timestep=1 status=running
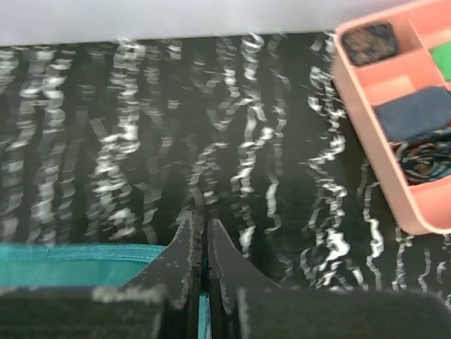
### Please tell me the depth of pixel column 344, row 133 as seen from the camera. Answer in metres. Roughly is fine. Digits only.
0.55

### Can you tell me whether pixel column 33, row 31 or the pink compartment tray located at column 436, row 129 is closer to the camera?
pink compartment tray located at column 436, row 129

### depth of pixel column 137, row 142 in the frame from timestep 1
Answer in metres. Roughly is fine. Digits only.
0.57

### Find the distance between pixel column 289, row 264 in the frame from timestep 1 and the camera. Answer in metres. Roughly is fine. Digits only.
0.50

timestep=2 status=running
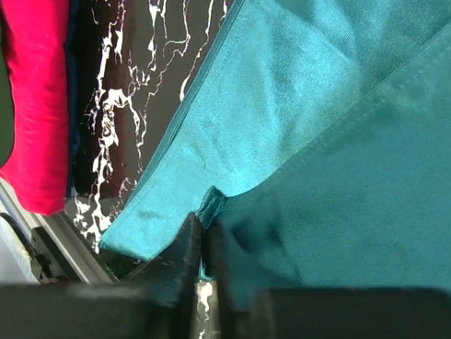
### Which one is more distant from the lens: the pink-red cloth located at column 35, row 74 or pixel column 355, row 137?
pink-red cloth located at column 35, row 74

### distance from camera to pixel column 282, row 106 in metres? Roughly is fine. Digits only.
0.18

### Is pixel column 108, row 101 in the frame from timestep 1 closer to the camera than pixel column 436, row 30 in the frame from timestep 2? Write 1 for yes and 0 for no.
0

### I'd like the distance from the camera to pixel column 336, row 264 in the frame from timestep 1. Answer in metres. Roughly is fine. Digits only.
0.49

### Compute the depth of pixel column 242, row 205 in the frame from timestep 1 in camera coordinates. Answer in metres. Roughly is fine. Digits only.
0.53

